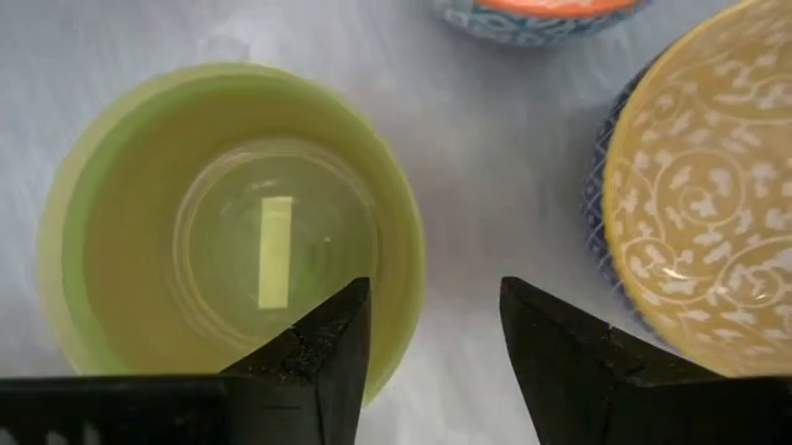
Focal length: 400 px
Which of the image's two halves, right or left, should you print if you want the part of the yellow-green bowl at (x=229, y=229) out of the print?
right
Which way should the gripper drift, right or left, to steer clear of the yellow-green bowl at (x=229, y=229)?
right
